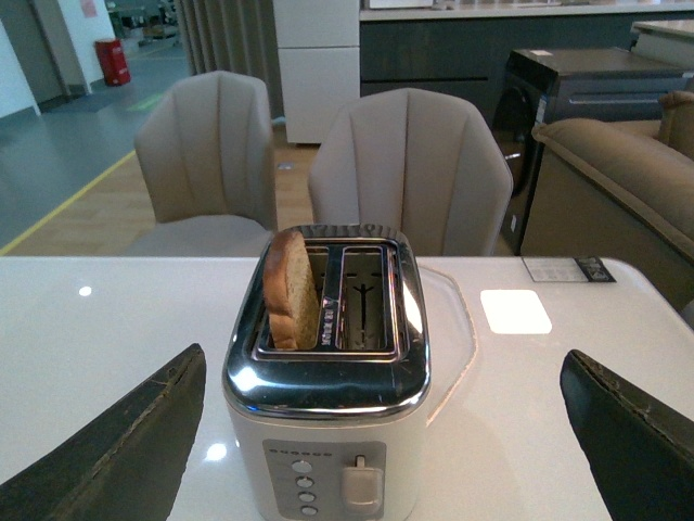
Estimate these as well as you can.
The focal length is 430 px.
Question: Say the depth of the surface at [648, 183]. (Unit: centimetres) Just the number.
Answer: 113.1

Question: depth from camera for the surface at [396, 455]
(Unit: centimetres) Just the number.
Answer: 29.4

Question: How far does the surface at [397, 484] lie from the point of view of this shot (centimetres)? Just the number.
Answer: 31.7

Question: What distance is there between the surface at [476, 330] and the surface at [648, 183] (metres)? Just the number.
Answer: 0.868

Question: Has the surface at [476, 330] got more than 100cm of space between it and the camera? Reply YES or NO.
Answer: NO

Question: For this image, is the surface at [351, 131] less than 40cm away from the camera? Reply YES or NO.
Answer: NO

